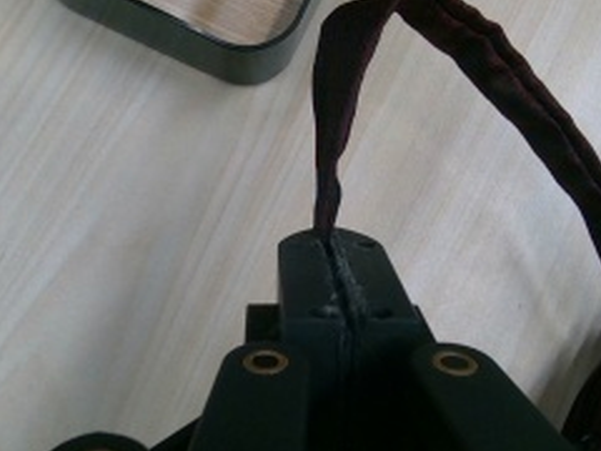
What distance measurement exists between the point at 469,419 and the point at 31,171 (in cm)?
17.2

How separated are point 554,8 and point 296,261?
0.174 meters

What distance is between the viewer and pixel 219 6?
19.2 cm

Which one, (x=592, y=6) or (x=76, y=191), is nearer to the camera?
(x=76, y=191)

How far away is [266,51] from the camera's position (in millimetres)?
172

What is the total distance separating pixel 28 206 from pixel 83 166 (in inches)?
0.91

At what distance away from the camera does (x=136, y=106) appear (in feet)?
0.633

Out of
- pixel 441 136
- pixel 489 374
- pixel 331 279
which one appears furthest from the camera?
pixel 441 136

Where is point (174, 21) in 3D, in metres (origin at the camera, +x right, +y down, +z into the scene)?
(-0.039, -0.063, 0.168)

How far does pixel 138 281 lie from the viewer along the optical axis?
0.603 feet

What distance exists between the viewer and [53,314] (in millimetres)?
179

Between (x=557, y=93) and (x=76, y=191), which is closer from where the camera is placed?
(x=76, y=191)

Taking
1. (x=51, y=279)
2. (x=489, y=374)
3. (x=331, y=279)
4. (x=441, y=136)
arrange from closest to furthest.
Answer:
(x=489, y=374)
(x=331, y=279)
(x=51, y=279)
(x=441, y=136)

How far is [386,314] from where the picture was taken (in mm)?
86

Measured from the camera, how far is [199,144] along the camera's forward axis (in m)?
0.193

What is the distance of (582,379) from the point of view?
0.195 metres

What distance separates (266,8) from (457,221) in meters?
0.102

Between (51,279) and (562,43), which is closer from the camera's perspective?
(51,279)

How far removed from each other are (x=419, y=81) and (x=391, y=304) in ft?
0.456

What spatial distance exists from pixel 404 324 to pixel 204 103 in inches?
5.39

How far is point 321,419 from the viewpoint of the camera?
8.3 centimetres

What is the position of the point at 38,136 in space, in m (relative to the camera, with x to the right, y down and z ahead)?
(-0.092, -0.031, 0.188)

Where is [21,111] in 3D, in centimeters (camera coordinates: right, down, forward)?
(-9.9, -4.0, 18.8)
